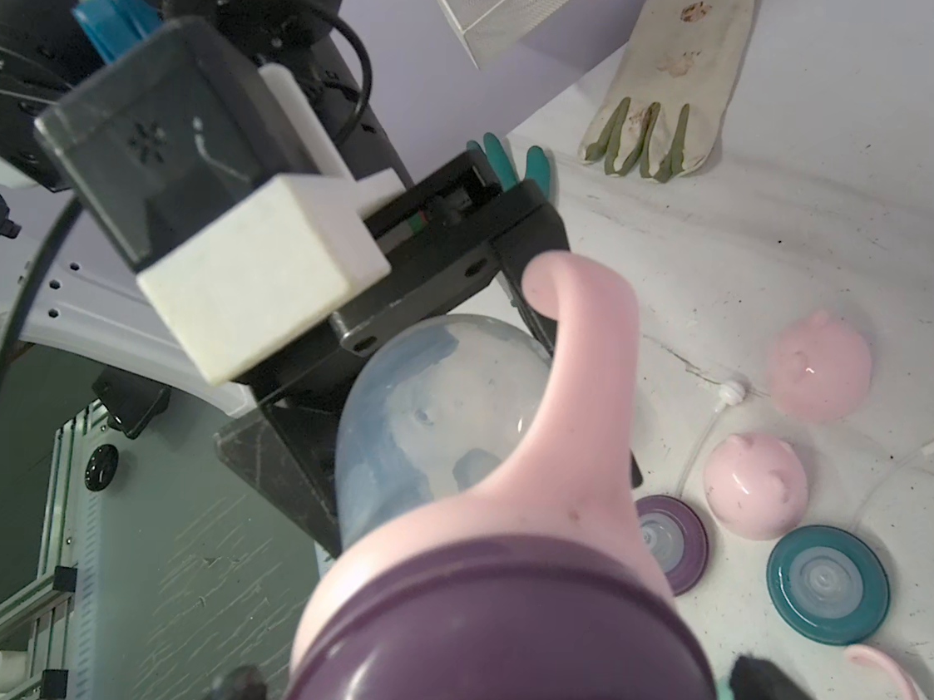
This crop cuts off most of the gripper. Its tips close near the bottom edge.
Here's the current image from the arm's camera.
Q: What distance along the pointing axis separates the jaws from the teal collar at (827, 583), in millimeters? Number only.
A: 195
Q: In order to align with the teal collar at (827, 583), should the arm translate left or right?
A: right
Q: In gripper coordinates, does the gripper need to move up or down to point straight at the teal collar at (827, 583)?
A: down
